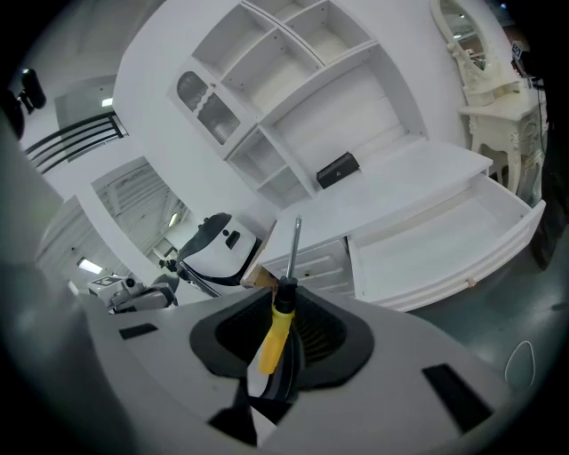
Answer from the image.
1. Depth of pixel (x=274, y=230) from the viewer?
798 mm
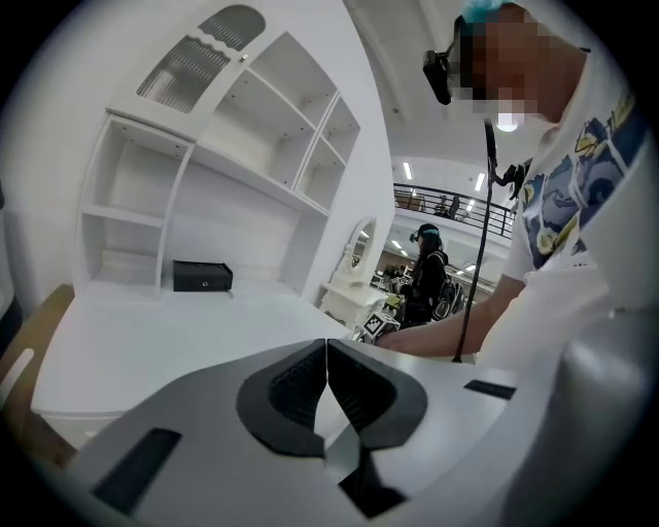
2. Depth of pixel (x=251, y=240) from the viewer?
789 mm
